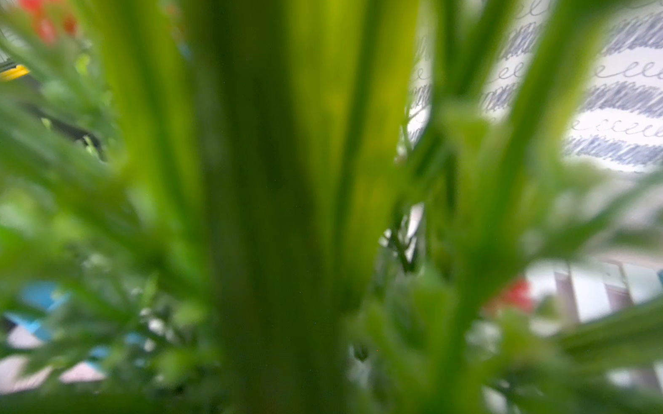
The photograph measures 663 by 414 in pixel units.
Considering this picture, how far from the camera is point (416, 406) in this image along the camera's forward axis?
6.6 centimetres

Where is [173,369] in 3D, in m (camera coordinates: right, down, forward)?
(-0.044, 0.041, 0.077)

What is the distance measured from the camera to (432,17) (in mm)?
76

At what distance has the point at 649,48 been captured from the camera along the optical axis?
26.0 cm

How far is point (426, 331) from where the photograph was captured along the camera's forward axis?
2.96 inches

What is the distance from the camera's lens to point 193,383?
3.08 inches

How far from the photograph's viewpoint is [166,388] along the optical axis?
74 millimetres

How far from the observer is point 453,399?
66 mm

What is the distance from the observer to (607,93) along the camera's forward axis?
0.957 feet

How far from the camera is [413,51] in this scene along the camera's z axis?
0.072m
